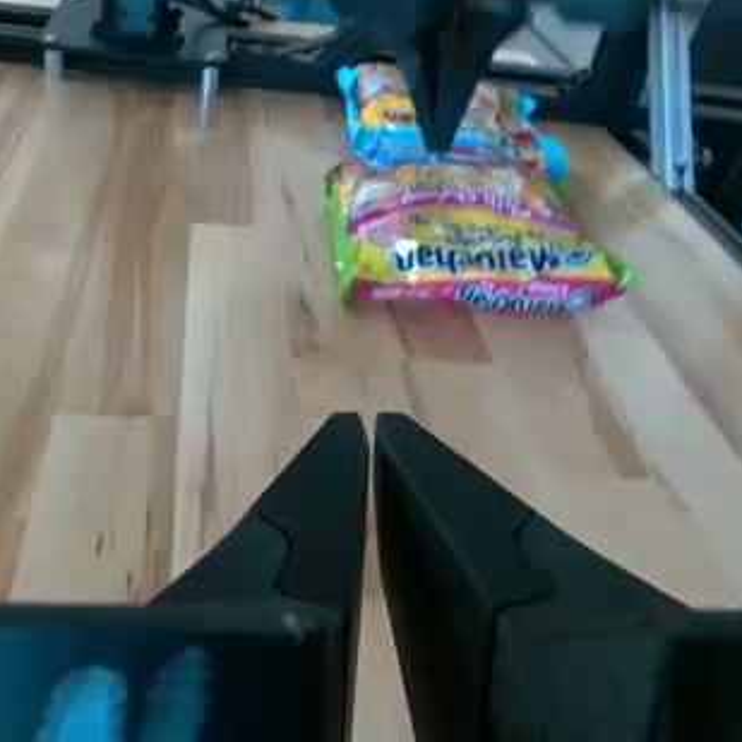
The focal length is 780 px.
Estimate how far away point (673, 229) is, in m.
0.479
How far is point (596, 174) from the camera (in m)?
0.536
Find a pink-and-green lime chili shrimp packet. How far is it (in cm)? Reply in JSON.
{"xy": [452, 234], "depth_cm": 36.6}
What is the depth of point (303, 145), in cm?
50.3
